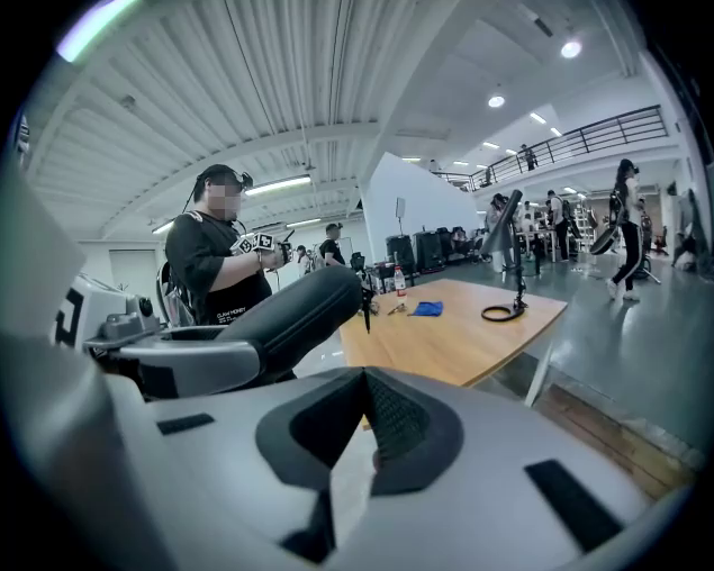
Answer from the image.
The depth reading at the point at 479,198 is four hundred eighty-nine centimetres.
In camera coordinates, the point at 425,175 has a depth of four hundred twenty-two centimetres.
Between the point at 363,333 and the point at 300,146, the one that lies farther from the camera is the point at 300,146.
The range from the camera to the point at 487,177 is four hundred forty-nine centimetres.
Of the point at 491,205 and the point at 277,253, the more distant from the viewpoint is the point at 491,205.
